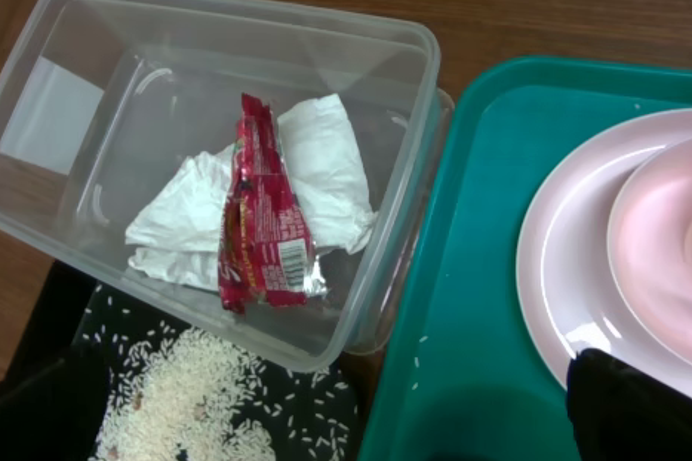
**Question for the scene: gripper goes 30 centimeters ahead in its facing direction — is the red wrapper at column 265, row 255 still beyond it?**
Nope

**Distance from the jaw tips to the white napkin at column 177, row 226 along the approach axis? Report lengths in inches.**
About 8.0 inches

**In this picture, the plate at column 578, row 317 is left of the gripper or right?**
Right

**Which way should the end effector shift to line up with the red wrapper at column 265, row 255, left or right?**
Left

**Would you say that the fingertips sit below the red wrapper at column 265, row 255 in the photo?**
Yep

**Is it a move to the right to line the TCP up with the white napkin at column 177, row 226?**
Nope

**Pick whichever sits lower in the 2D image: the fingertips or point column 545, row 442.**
Point column 545, row 442

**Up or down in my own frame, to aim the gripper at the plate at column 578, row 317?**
Down

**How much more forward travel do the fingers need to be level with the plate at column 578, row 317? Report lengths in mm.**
About 146 millimeters

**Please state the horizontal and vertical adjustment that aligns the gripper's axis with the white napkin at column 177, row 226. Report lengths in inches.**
4.2 inches to the left, 3.3 inches down

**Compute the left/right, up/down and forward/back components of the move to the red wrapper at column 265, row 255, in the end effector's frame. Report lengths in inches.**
1.8 inches to the left, 3.6 inches down, 7.2 inches forward

